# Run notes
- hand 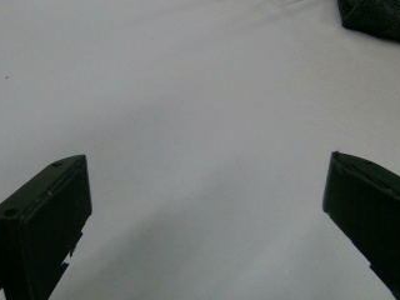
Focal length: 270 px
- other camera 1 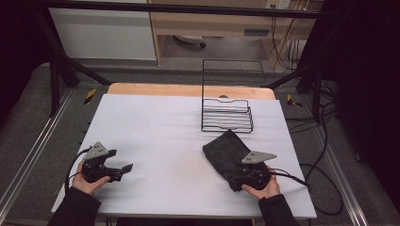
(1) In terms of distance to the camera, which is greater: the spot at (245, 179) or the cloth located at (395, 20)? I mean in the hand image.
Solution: The cloth located at (395, 20).
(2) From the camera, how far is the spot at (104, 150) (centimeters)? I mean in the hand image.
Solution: Around 16.4cm.
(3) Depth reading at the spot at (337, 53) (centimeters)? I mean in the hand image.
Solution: Around 26.2cm.
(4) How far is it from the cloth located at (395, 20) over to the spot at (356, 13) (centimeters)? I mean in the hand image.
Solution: Around 3.5cm.
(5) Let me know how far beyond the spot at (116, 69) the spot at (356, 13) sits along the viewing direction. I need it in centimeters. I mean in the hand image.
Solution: Around 7.0cm.
